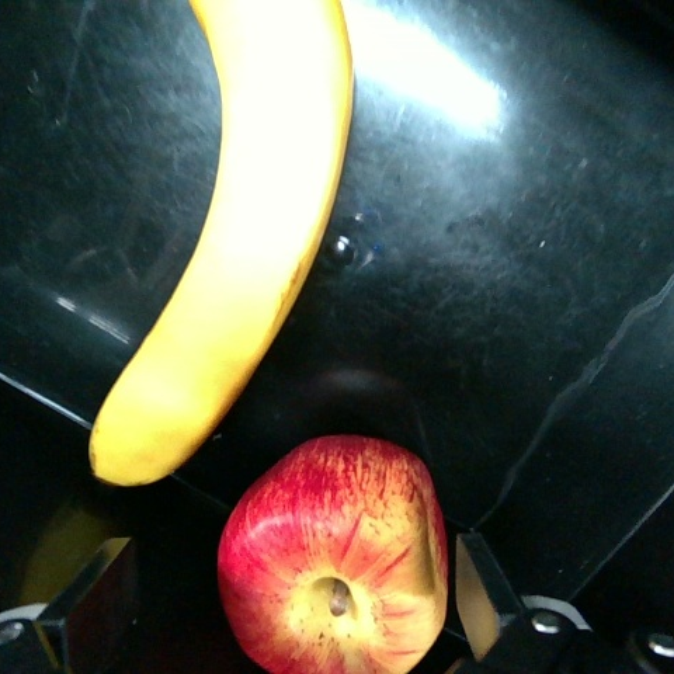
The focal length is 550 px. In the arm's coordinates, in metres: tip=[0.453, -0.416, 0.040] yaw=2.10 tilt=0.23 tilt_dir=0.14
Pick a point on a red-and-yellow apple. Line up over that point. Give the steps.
Red-and-yellow apple: pixel (337, 576)
Going straight down, the gripper lands at: (300, 548)
Error right in the picture ≈ 0.013 m
Error up in the picture ≈ 0.004 m
Picture right, in the arm's axes = (cos(yaw), sin(yaw)) = (cos(2.10), sin(2.10)) = (-0.505, 0.863)
Picture up, in the arm's axes = (-sin(yaw), cos(yaw)) = (-0.863, -0.505)
Move = error right · picture right + error up · picture up = 0.013 · (-0.505, 0.863) + 0.004 · (-0.863, -0.505) = (-0.010, 0.009) m
Target = tip + move = (0.453, -0.416) + (-0.010, 0.009) = (0.443, -0.407) m
Length of the move = √((-0.010)² + 0.009²) = 0.013 m
Lined up to begin with (within 0.02 m)? 0.013 < 0.02, so yes
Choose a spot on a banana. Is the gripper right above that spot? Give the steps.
Banana: pixel (254, 226)
Going straight down, the gripper lands at: (300, 548)
Error right in the picture ≈ -0.009 m
Error up in the picture ≈ 0.095 m
Picture right, in the arm's axes = (cos(yaw), sin(yaw)) = (cos(2.10), sin(2.10)) = (-0.505, 0.863)
Picture up, in the arm's axes = (-sin(yaw), cos(yaw)) = (-0.863, -0.505)
Move = error right · picture right + error up · picture up = -0.009 · (-0.505, 0.863) + 0.095 · (-0.863, -0.505) = (-0.077, -0.056) m
Target = tip + move = (0.453, -0.416) + (-0.077, -0.056) = (0.376, -0.472) m
Length of the move = √((-0.077)² + (-0.056)²) = 0.095 m
Lined up (within 0.02 m)? 0.095 ≥ 0.02, so no
